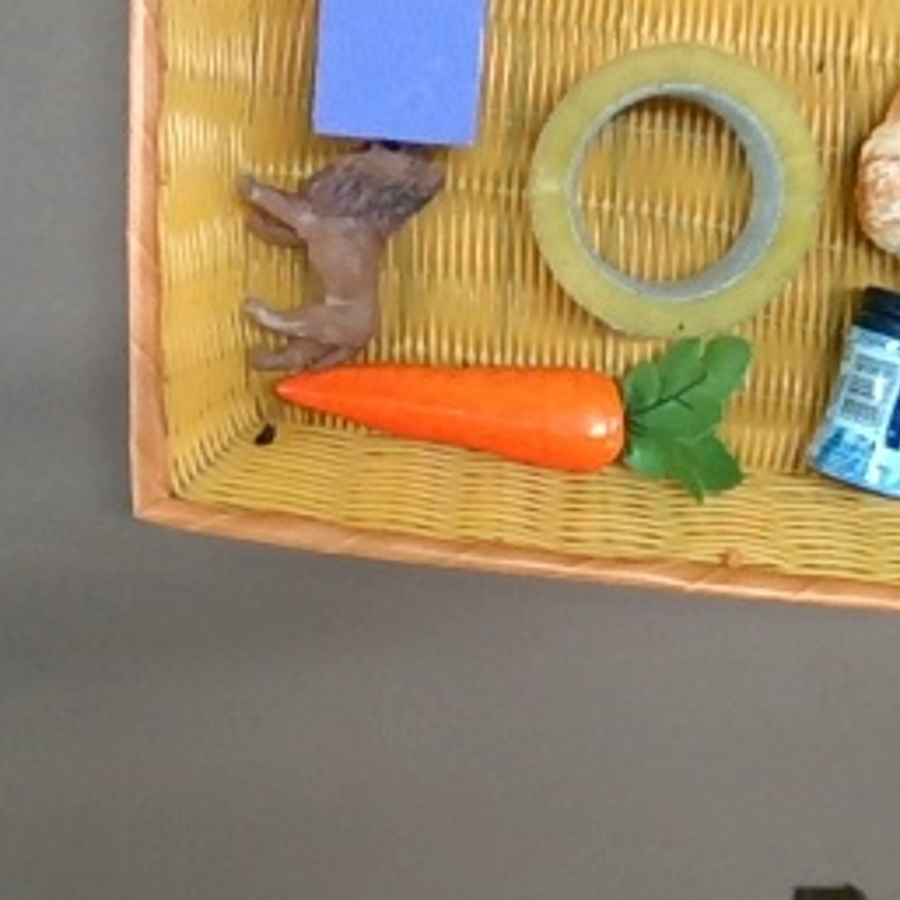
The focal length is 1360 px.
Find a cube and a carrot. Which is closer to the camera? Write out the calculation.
Cube: at (407, 50), depth ~ 49.1 cm
Carrot: at (502, 407), depth ~ 55.3 cm
Depths: 49.1 < 55.3
Closer to the camera: cube
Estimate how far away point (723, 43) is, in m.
0.549
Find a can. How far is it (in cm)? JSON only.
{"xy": [894, 393], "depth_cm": 53.3}
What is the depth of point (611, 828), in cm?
61.3
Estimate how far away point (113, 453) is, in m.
0.588
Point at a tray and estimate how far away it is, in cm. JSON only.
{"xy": [159, 131], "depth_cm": 50.1}
